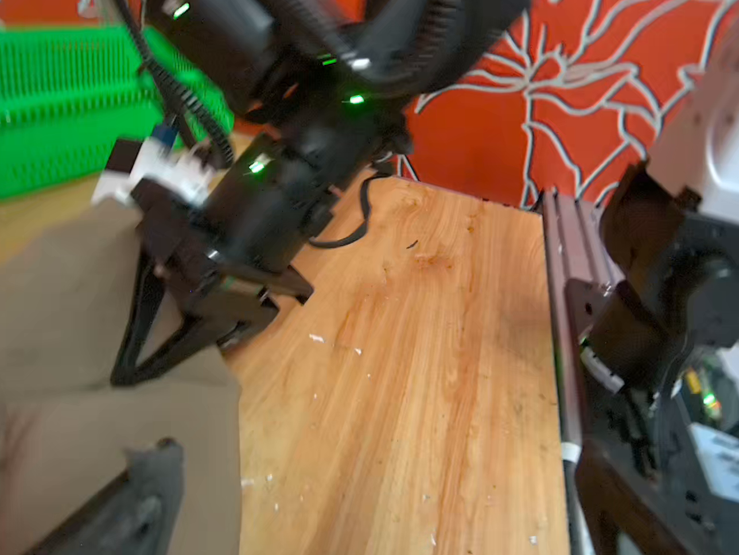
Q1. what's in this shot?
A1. A black robot arm with green lights reaches over a wooden table partly covered by a brown sheet, with a green basket at the back left, a red patterned backdrop, and more dark robot hardware on the right.

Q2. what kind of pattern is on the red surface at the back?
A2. It has pale branching lines that look like flower petals or veins.

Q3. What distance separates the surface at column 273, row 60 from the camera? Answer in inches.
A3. ~7.0 in

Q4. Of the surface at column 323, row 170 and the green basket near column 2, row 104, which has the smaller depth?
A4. the surface at column 323, row 170

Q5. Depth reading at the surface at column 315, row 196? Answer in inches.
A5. ~8.1 in

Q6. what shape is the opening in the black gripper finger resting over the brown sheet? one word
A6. Triangular

